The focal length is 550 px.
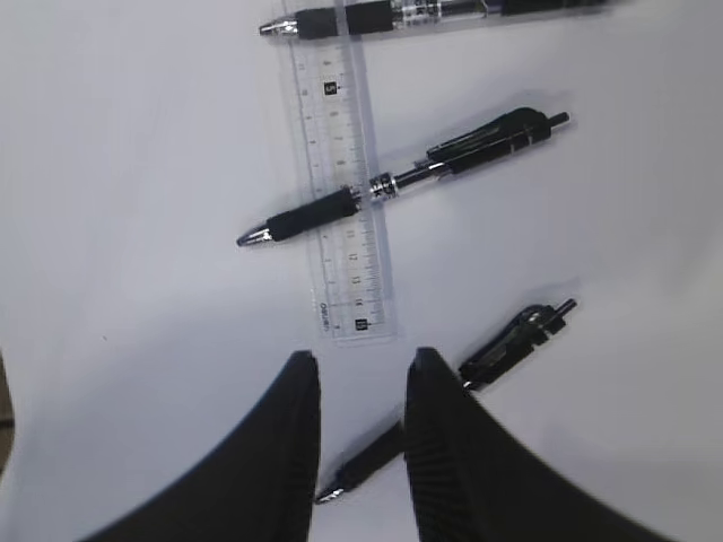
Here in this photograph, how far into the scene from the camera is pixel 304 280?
0.814 feet

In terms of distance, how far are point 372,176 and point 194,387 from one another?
5.02 inches

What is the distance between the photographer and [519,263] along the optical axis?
0.24 metres

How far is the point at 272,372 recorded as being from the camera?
0.26 m

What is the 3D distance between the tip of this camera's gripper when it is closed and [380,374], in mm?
136

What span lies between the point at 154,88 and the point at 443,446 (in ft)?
0.69

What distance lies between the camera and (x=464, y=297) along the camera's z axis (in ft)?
0.81

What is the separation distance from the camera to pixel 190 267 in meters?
0.25

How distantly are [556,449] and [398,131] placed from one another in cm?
16.1

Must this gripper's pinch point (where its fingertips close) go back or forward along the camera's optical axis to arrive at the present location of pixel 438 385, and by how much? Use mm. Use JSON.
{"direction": "back", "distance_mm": 23}

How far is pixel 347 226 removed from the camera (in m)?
0.24

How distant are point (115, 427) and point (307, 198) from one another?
0.14m

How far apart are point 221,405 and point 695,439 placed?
21.6 cm

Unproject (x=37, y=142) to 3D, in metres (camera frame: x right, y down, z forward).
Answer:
(-0.142, -0.047, 0.244)

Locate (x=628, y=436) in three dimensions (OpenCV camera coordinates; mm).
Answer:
(120, 85, 252)

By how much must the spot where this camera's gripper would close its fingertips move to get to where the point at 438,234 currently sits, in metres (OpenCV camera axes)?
(0.034, -0.032, 0.122)

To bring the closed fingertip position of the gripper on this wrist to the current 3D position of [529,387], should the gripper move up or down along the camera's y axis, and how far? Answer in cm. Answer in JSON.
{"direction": "down", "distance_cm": 3.7}

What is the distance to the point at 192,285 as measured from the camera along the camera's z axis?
0.25 metres

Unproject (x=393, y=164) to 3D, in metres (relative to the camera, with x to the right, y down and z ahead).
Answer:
(0.013, -0.037, 0.239)

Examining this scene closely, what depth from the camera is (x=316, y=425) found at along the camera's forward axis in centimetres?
11.1

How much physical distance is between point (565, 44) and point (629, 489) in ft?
0.66

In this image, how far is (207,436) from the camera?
0.26 m
